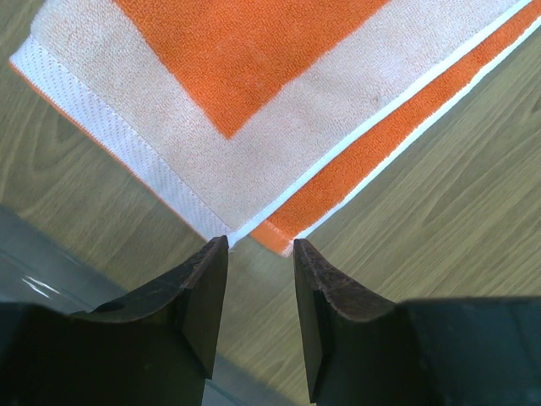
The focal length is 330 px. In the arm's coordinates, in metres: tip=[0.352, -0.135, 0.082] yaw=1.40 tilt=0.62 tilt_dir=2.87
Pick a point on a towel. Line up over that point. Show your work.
Towel: at (254, 76)
Going straight down, the gripper lands at: (257, 210)
Error right in the picture ≈ 0.000 m
Error up in the picture ≈ 0.077 m
Picture right, in the arm's axes = (cos(yaw), sin(yaw)) = (cos(1.40), sin(1.40)) = (0.170, 0.985)
Picture up, in the arm's axes = (-sin(yaw), cos(yaw)) = (-0.985, 0.170)
Move = error right × picture right + error up × picture up = 0.000 × (0.170, 0.985) + 0.077 × (-0.985, 0.170) = (-0.076, 0.013) m
Goal = tip + move = (0.352, -0.135) + (-0.076, 0.013) = (0.276, -0.122) m
Distance to move = √((-0.076)² + 0.013²) = 0.077 m
Lined up already (within 0.02 m)? 0.077 ≥ 0.02, so no
